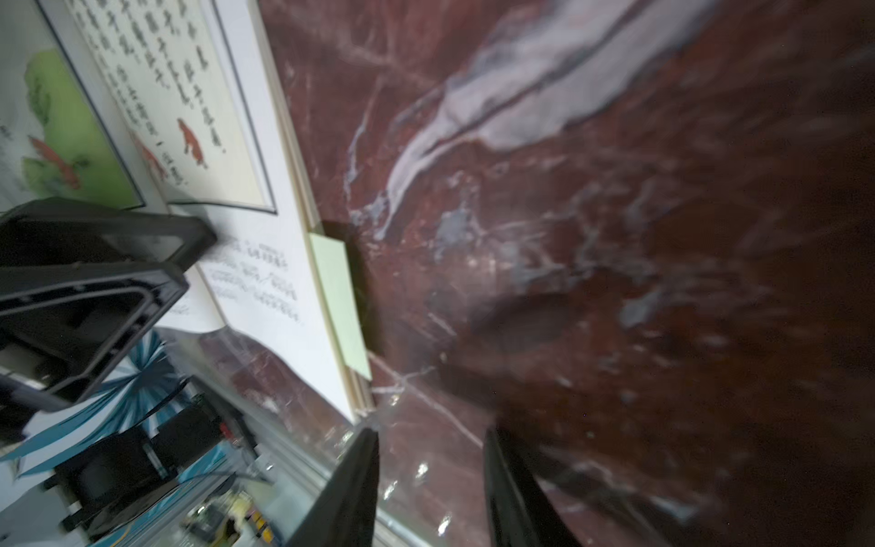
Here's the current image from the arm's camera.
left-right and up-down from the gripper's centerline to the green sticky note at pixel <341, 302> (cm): 3.5 to the left, 2.5 up
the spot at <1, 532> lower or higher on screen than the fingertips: lower
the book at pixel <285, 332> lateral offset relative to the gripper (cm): 7.9 to the left
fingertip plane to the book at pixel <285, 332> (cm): 6.9
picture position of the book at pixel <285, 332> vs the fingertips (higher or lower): higher
